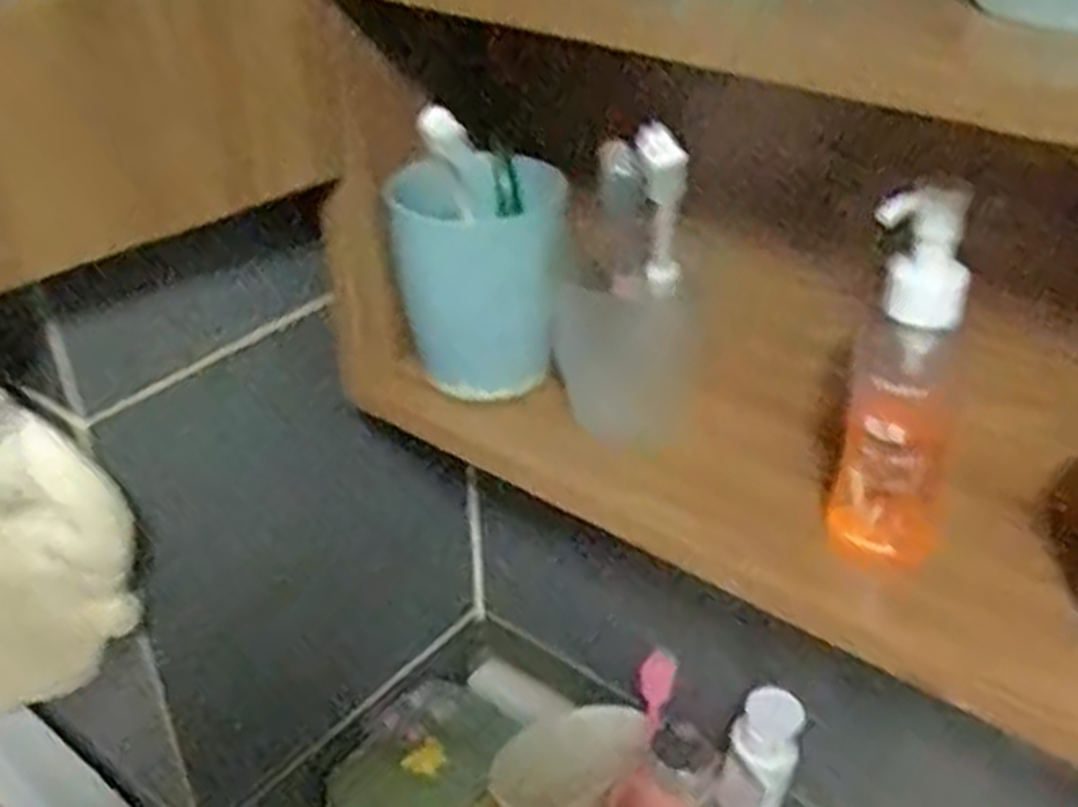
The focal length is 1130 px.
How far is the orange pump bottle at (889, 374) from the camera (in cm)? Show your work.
Opposite edges: (936, 180), (872, 560)
Real size ≈ 14.6 cm
Size in the image = √((936 − 872)² + (560 − 180)²) = 385 px
Depth = focal length × real size / size in the image = 1130 × 14.6 / 385 = 42.9 cm
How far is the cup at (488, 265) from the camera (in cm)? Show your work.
Opposite edges: (516, 154), (514, 397)
Real size ≈ 11.8 cm
Size in the image = √((516 − 514)² + (397 − 154)²) = 243 px
Depth = focal length × real size / size in the image = 1130 × 11.8 / 243 = 54.9 cm
